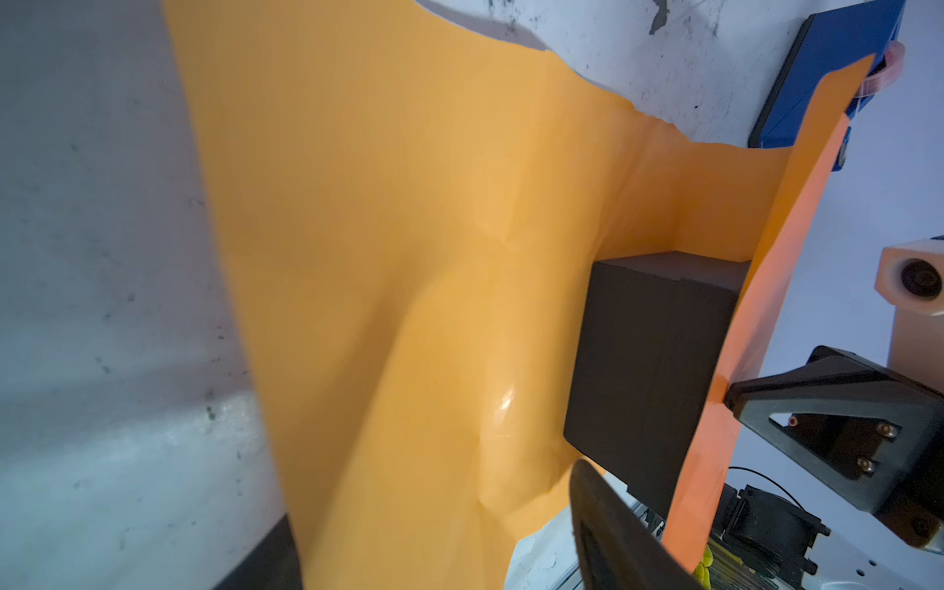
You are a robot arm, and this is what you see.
| the gift box located at (648, 357) horizontal side vs hand | right |
| the gift box located at (648, 357) depth along approach from the fingertips (cm) | 9.1 |
